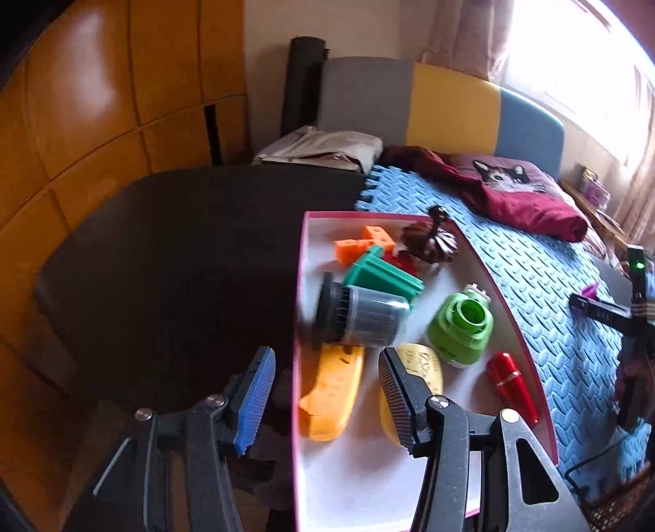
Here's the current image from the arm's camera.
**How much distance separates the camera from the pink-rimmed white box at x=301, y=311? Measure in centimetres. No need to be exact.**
Estimated at 19 centimetres.

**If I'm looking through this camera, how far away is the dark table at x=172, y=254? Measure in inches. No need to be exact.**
Estimated at 12 inches.

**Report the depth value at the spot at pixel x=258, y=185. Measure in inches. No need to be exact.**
Roughly 17 inches from the viewpoint.

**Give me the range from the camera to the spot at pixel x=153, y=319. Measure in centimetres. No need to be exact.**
The spot at pixel x=153, y=319 sits about 22 centimetres away.

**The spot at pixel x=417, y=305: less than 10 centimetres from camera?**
no

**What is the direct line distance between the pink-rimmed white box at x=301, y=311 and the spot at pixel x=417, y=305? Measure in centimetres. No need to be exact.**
Just about 11 centimetres.

